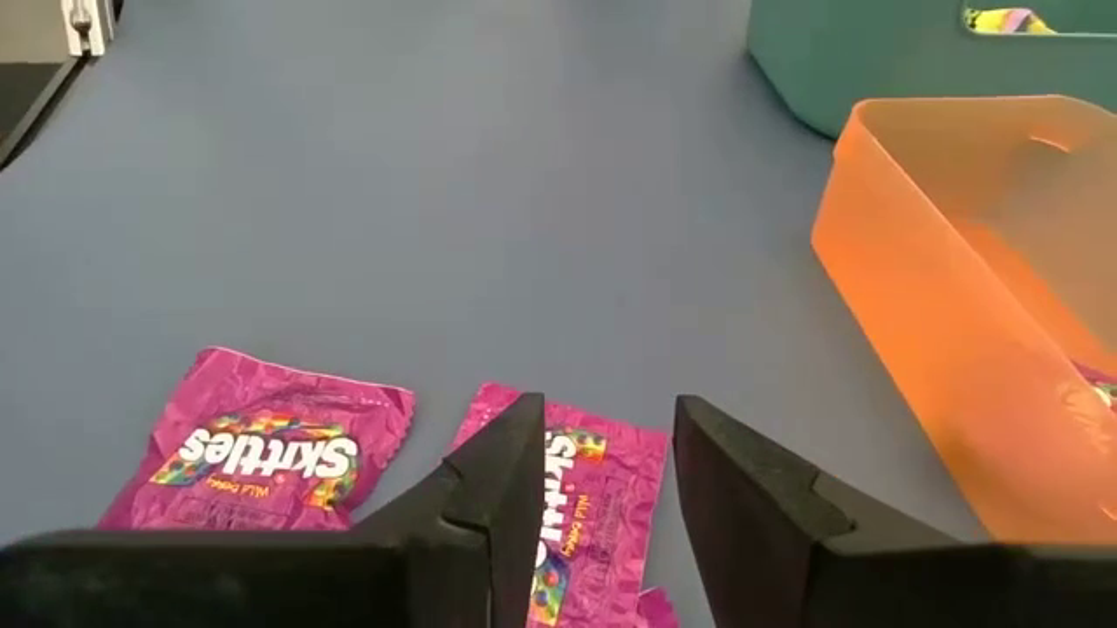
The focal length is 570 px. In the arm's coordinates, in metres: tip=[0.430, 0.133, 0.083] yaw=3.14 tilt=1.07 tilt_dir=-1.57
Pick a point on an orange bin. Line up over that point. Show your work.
Orange bin: at (1002, 293)
Where the gripper would land: (597, 560)
Error right in the image: about 0.123 m
Error up in the image: about 0.060 m
Image right, in the arm's axes = (cos(yaw), sin(yaw)) = (cos(3.14), sin(3.14)) = (-1.000, 0.002)
Image up, in the arm's axes = (-sin(yaw), cos(yaw)) = (-0.002, -1.000)
Move = error right * image right + error up * image up = 0.123 * (-1.000, 0.002) + 0.060 * (-0.002, -1.000) = (-0.123, -0.060) m
Target = tip + move = (0.430, 0.133) + (-0.123, -0.060) = (0.307, 0.073) m
Length of the move = sqrt((-0.123)^2 + (-0.060)^2) = 0.137 m
Lined up before moving (within 0.02 m)? 0.137 >= 0.02, so no
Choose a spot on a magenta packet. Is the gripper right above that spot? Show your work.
Magenta packet: at (276, 436)
Where the gripper would land: (597, 560)
Error right in the image: about -0.106 m
Error up in the image: about 0.035 m
Image right, in the arm's axes = (cos(yaw), sin(yaw)) = (cos(3.14), sin(3.14)) = (-1.000, 0.002)
Image up, in the arm's axes = (-sin(yaw), cos(yaw)) = (-0.002, -1.000)
Move = error right * image right + error up * image up = -0.106 * (-1.000, 0.002) + 0.035 * (-0.002, -1.000) = (0.106, -0.035) m
Target = tip + move = (0.430, 0.133) + (0.106, -0.035) = (0.536, 0.098) m
Length of the move = sqrt(0.106^2 + (-0.035)^2) = 0.112 m
Lined up (within 0.02 m)? 0.112 >= 0.02, so no
